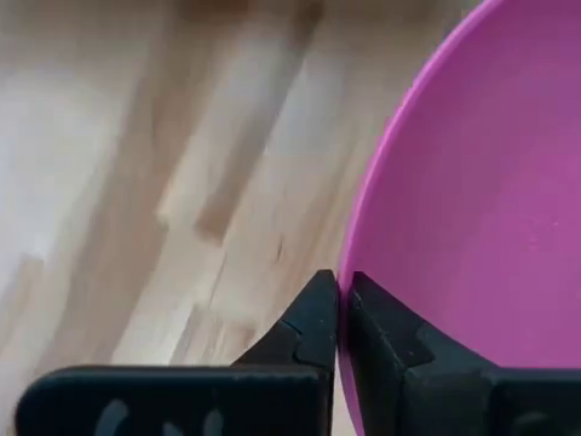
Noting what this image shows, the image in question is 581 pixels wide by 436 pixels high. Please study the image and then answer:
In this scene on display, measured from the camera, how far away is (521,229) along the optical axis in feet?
0.420

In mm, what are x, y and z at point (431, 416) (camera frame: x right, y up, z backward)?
(18, -26, -50)

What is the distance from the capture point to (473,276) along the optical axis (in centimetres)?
12.6

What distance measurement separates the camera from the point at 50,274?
0.763ft

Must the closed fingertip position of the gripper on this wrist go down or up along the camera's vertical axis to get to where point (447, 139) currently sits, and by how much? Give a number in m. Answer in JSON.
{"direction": "up", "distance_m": 0.043}

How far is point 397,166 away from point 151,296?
190 millimetres

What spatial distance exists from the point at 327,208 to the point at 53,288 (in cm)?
17.4

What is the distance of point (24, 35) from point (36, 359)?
0.185 m

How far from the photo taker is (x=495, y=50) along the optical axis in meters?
0.108

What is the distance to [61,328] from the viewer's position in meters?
0.234

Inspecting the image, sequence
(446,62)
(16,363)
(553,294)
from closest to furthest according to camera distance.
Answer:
1. (446,62)
2. (553,294)
3. (16,363)

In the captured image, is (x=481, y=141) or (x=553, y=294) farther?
(x=553, y=294)

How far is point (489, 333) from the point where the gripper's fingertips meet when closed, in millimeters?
61

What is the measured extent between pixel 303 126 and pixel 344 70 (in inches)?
1.98

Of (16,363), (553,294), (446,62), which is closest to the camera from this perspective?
(446,62)

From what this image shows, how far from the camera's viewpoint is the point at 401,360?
6.0cm

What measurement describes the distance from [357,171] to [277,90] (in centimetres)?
7.8

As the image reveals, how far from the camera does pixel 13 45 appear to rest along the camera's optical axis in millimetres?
227

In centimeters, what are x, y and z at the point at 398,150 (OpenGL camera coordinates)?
(3.0, 1.8, -10.6)

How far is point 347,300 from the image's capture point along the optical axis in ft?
0.294

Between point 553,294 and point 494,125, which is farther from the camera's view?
point 553,294

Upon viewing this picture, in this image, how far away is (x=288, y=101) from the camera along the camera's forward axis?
0.263m

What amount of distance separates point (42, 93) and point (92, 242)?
0.090 m

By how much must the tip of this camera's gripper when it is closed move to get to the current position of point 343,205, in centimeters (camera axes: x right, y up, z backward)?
(2.2, 2.9, -16.5)

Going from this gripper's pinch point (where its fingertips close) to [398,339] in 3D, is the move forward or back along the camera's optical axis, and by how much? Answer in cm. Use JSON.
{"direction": "back", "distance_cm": 4.3}

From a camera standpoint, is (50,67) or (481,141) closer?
(481,141)

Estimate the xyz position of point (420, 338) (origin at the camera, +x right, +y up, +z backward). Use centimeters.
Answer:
(2.2, -2.1, -6.6)
